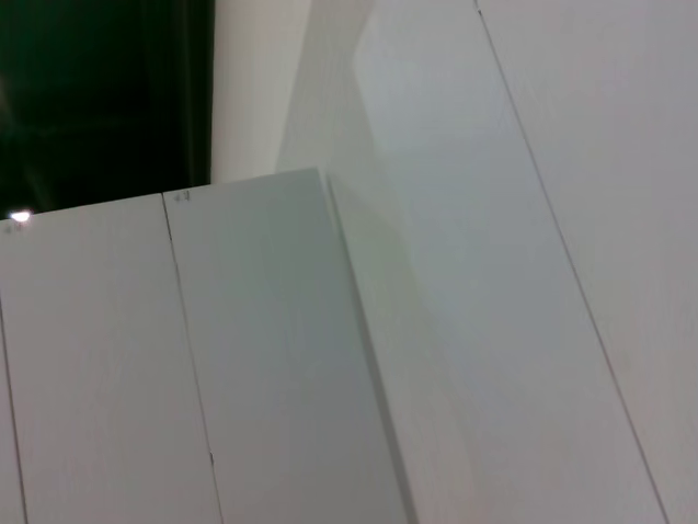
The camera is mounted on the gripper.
Q1. From where this photo was taken, how far away is point 21,231?
A. 3.17 meters
B. 1.52 meters
A1. B. 1.52 meters

Q2. Point 48,77 — depth?
A. 1.69 meters
B. 3.54 meters
C. 0.81 meters
D. 7.40 meters
A2. B. 3.54 meters

Q3. Can you tell how far point 21,146 is from the camera?
A. 4.03 meters
B. 13.01 meters
C. 7.24 meters
D. 23.36 meters
A3. A. 4.03 meters

